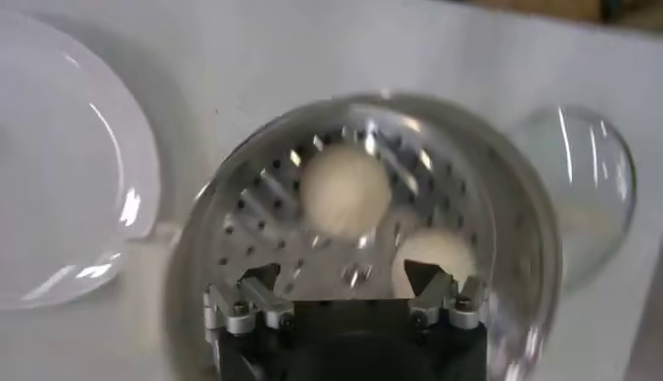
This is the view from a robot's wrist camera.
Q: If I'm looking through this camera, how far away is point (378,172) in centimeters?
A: 26.3cm.
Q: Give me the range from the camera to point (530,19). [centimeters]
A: 44.4cm.
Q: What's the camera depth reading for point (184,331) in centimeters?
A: 24.0cm.
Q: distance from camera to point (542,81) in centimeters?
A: 46.5cm.
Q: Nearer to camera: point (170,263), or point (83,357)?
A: Point (170,263).
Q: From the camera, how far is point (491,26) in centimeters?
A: 43.6cm.
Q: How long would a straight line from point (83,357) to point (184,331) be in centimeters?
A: 31.2cm.
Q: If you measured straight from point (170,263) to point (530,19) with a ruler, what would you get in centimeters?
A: 51.0cm.
